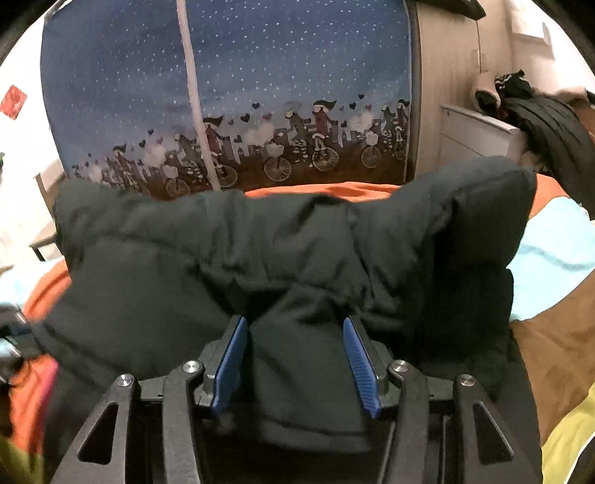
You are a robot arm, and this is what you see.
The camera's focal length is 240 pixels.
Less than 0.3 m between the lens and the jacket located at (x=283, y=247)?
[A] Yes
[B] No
[A] Yes
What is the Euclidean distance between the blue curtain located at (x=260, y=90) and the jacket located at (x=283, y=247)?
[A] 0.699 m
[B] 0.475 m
[A] 0.699 m
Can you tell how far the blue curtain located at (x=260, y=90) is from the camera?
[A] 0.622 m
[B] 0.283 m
[A] 0.622 m
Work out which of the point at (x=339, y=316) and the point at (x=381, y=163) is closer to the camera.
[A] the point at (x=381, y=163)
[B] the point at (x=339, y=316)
[B] the point at (x=339, y=316)
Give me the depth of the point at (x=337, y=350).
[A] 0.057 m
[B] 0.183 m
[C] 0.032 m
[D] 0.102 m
[D] 0.102 m
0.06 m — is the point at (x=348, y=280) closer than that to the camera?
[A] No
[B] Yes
[A] No
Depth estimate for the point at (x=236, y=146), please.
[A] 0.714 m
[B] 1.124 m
[A] 0.714 m
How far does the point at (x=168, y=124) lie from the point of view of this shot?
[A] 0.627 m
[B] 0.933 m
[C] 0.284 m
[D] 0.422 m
[A] 0.627 m
